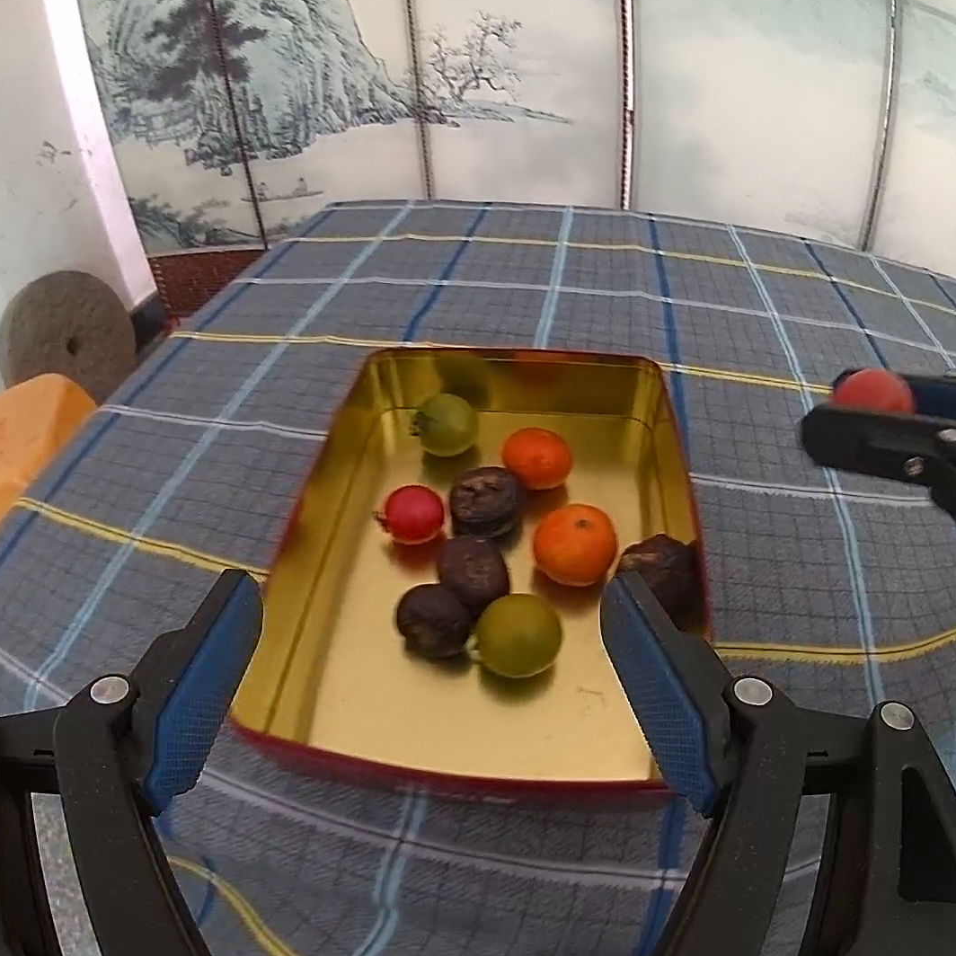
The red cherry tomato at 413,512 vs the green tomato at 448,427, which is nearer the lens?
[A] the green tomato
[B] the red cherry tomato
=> [B] the red cherry tomato
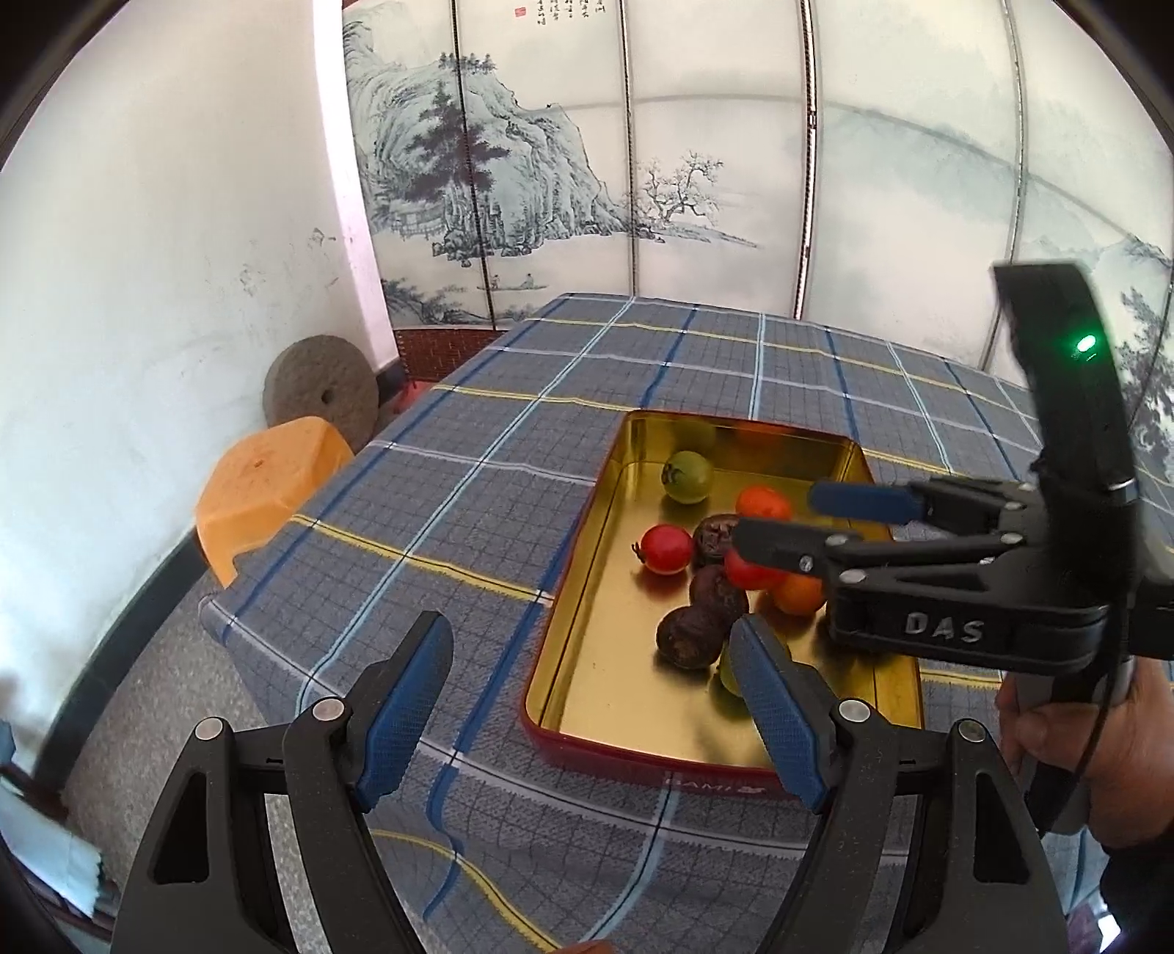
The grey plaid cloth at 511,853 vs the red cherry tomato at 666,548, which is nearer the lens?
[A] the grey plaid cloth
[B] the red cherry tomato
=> [A] the grey plaid cloth
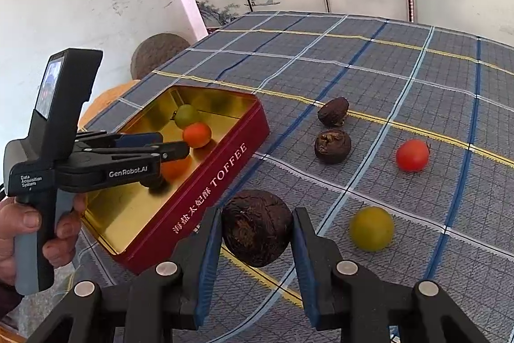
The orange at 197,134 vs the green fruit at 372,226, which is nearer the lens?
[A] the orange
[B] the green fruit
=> [B] the green fruit
